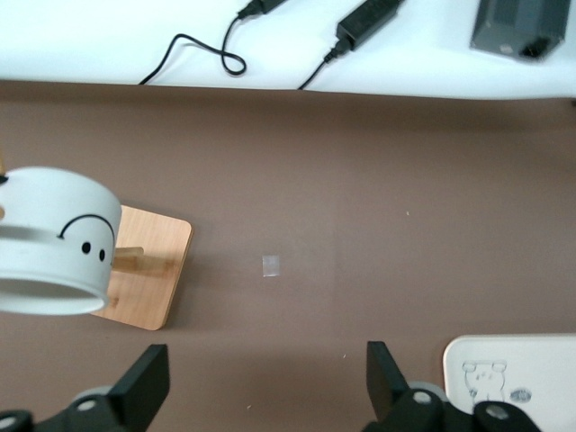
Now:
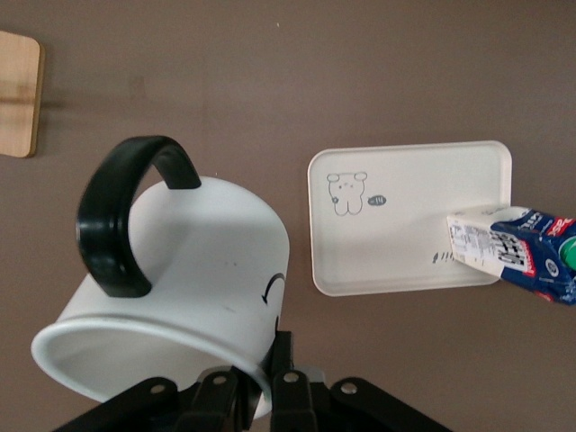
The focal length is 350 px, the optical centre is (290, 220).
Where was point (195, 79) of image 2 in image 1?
[328, 260]
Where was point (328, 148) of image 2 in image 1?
[464, 334]
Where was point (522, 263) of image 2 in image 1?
out of view
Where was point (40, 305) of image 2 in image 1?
out of view
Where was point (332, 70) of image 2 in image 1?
[461, 256]
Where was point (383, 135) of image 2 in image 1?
[519, 322]
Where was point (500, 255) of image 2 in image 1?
out of view
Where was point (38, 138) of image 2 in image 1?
[170, 311]
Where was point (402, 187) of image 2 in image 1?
[549, 382]
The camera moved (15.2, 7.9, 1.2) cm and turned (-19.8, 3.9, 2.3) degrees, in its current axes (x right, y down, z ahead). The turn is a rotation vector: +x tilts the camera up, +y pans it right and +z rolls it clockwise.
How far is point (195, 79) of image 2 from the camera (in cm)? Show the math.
In image 1: (328, 260)
Lens distortion: small
With the camera's turn undone = (328, 260) rotated by (19.8, -3.9, -2.3) degrees = (303, 136)
Parallax in x = 303 - 195 = 108 px
Pixels from centre = 303 - 290 = 13 px
Depth = (focal length × move right - pixels from centre × move ahead) / parallax = (350 × 15.2 - 13 × 1.2) / 108 = (5320 - 15.6) / 108 = 5304.4 / 108 = 49.1 cm
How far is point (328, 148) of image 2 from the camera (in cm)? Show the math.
In image 1: (464, 334)
Lens distortion: small
With the camera's turn undone = (464, 334) rotated by (19.8, -3.9, -2.3) degrees = (430, 202)
Parallax in x = 430 - 328 = 102 px
Pixels from centre = 430 - 290 = 140 px
Depth = (focal length × move right - pixels from centre × move ahead) / parallax = (350 × 15.2 - 140 × 1.2) / 102 = (5320 - 168) / 102 = 5152 / 102 = 50.5 cm
